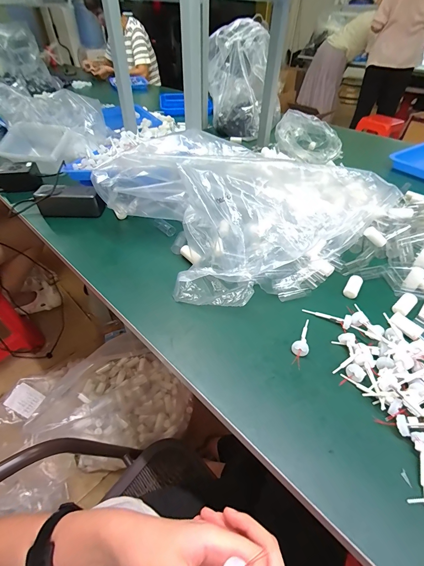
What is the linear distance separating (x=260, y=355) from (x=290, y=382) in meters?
0.048

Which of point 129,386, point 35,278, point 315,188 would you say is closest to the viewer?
point 315,188

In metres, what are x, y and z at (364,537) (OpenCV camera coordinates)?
(0.132, 0.221, 0.240)

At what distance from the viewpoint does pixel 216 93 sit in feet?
3.609

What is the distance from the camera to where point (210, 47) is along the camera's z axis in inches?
38.79

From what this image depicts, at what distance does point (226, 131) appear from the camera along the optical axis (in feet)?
3.533

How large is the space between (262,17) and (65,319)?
1.477 m

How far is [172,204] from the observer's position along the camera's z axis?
1.994 feet

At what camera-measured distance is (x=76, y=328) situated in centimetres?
129.2

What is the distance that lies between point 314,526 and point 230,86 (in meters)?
1.344

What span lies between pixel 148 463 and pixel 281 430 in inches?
15.79

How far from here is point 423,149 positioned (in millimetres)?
941

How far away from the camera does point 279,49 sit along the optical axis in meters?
0.818

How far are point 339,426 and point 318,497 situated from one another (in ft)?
0.244

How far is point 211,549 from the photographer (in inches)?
8.34

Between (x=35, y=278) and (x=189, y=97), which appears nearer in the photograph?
(x=189, y=97)

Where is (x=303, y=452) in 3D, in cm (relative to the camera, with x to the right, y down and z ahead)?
(9.4, 17.5, 28.6)

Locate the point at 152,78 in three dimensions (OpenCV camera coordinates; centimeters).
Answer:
(-44.2, -152.4, 206.0)

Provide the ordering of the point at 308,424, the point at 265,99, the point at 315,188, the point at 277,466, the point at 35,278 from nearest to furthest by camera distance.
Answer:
the point at 277,466, the point at 308,424, the point at 315,188, the point at 265,99, the point at 35,278

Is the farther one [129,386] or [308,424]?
[129,386]

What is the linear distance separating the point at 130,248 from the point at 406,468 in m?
0.500

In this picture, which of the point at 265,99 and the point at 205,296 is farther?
the point at 265,99

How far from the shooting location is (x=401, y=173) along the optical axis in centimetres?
85.1
